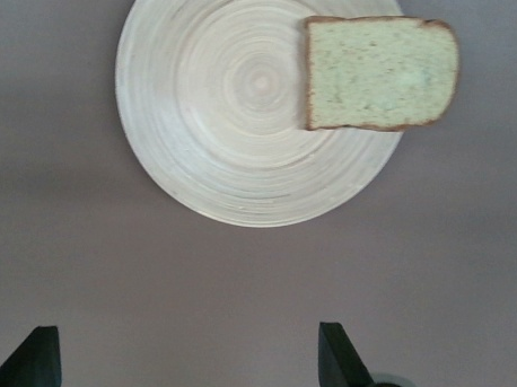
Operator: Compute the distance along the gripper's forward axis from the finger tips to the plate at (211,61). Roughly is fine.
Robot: Roughly 32 cm.
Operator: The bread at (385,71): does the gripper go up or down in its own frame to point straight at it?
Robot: Up.
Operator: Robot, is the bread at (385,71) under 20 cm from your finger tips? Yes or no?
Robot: no
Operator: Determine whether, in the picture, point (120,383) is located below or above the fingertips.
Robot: Below.
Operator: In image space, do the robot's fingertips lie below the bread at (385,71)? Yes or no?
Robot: Yes.
